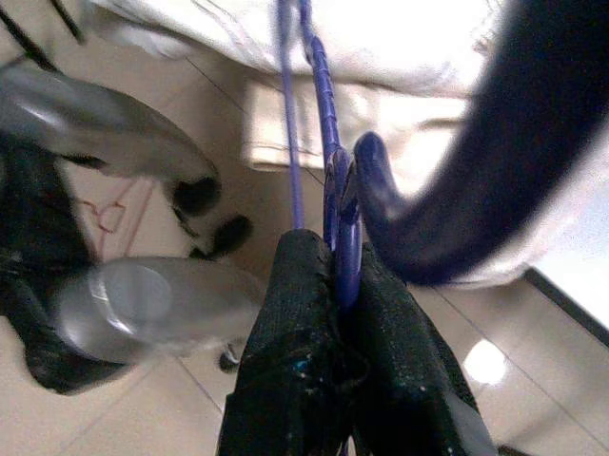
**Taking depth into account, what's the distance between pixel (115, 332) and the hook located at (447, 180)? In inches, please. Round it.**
Approx. 13 in.

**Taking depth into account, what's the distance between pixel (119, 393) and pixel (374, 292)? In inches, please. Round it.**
Approx. 36 in.

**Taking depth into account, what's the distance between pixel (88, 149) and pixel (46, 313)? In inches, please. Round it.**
Approx. 9 in.

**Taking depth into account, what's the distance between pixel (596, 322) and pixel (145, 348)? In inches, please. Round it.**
Approx. 13 in.

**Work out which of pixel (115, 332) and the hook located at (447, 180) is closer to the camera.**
The hook located at (447, 180).

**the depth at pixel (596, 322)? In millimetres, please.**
Approx. 207 mm.

